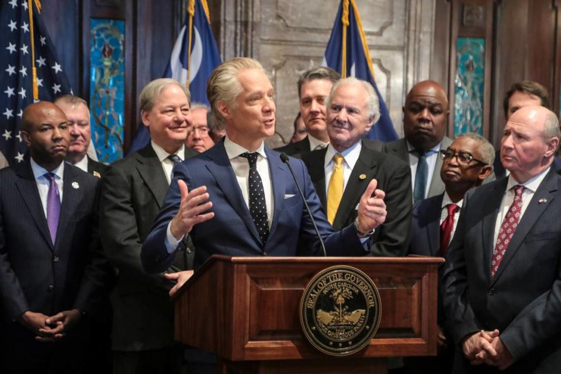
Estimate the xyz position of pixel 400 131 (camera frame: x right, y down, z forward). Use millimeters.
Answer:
(876, -403, 5879)

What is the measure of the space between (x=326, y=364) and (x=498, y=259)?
118 centimetres

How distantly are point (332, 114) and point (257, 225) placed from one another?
1124 millimetres

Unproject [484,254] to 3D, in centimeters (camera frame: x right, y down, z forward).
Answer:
(84, 28, 330)

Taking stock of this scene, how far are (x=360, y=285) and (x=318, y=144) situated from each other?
1.88 m

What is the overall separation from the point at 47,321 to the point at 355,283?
1.85 meters

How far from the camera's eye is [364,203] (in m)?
2.65

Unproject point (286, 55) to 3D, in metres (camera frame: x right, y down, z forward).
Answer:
(0.04, -0.94, 5.79)

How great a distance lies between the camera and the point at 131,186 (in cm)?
361

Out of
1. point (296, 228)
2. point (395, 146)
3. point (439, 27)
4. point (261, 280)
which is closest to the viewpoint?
point (261, 280)

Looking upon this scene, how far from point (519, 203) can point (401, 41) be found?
113 inches

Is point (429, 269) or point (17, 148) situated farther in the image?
point (17, 148)

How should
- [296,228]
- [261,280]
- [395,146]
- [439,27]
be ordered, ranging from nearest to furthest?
[261,280] < [296,228] < [395,146] < [439,27]

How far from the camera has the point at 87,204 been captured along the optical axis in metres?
3.90

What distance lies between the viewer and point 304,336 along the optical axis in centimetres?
233

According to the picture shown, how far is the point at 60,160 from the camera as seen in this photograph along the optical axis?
12.9 ft

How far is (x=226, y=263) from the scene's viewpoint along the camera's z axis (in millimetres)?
2346

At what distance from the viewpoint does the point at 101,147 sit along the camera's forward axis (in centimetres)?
580

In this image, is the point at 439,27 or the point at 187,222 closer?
the point at 187,222

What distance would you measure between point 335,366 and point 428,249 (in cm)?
154

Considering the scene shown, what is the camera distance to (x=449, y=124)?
6.29m

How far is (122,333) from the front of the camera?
354cm
